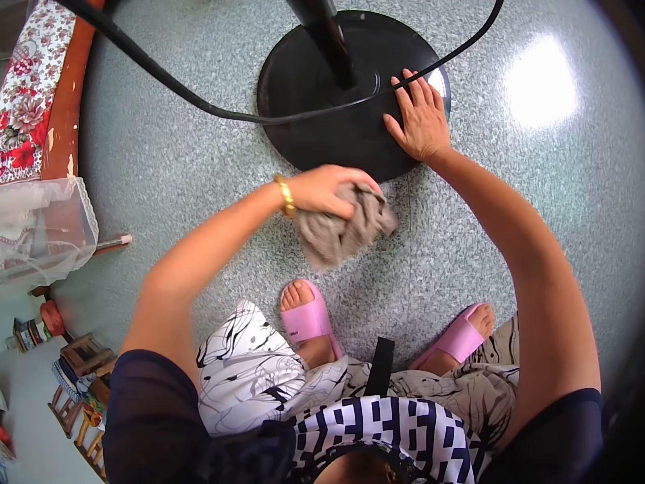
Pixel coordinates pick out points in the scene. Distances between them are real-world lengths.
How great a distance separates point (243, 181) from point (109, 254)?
75.9 cm

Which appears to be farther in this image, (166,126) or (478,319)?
(166,126)

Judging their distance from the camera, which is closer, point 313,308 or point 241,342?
point 241,342

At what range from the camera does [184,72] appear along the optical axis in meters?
0.477

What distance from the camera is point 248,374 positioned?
0.760 feet

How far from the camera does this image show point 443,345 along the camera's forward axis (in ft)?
1.441

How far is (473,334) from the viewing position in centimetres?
40.6

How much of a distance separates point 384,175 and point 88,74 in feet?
5.067

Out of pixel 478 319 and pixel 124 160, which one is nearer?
pixel 478 319

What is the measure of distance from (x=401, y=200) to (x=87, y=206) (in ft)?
2.632

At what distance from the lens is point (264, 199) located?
298mm

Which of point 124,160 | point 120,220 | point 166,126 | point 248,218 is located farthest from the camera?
point 120,220

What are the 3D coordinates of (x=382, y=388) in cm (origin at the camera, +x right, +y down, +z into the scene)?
(9.1, 20.6, 30.3)

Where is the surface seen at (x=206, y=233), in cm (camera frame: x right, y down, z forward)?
(-13.8, -0.9, 27.5)

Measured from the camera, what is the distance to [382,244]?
460 millimetres

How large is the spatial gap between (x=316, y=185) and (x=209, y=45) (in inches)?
21.06

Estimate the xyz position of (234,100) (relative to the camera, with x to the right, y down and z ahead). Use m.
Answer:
(-0.189, -0.319, 0.467)

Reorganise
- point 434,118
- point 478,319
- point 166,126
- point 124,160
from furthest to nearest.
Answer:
point 124,160 → point 166,126 → point 478,319 → point 434,118

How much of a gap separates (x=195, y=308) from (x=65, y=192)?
21.27 inches

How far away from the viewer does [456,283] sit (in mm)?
441

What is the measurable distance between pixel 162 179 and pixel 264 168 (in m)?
0.335

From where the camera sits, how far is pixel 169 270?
24.8 centimetres

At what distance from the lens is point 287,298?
505 millimetres
